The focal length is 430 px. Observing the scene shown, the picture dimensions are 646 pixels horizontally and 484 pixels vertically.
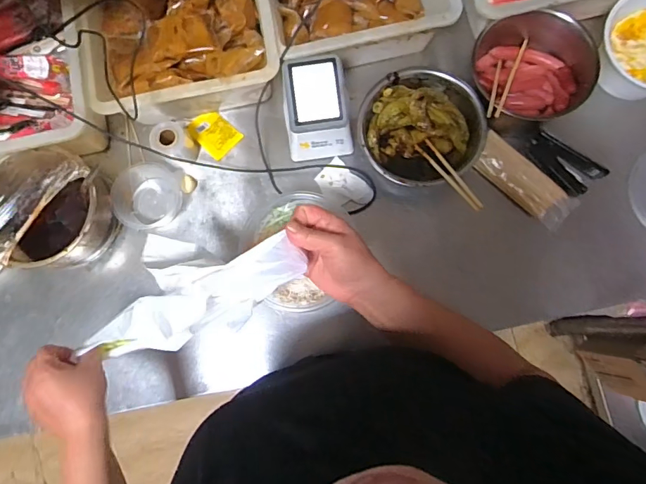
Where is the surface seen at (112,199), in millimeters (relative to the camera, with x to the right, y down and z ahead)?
(-327, -66, 671)

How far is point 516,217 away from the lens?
66.0 centimetres

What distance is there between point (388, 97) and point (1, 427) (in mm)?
774

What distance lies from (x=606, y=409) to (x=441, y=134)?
111.9 cm

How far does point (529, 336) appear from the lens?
1407 mm

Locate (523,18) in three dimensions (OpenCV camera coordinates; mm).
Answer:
(313, -350, 676)

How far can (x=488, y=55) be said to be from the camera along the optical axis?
2.288 ft

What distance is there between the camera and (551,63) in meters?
0.651

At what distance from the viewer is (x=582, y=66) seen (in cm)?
60.9

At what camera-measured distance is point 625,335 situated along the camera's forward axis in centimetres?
98.4

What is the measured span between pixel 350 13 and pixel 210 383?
665 mm

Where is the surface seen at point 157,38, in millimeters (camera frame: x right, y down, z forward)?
(-234, -289, 614)

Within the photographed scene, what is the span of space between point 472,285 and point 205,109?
519 mm

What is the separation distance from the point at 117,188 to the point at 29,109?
0.226 m

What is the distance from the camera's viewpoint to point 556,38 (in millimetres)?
636

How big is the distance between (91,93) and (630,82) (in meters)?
0.810

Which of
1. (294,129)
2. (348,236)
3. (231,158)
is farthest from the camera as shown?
(231,158)

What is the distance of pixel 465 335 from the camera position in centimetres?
47.9

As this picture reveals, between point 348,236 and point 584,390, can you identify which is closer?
point 348,236

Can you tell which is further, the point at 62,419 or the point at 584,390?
the point at 584,390

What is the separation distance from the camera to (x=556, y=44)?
2.101ft

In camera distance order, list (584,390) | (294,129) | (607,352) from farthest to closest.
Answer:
(584,390) → (607,352) → (294,129)

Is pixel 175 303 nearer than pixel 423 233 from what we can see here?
Yes
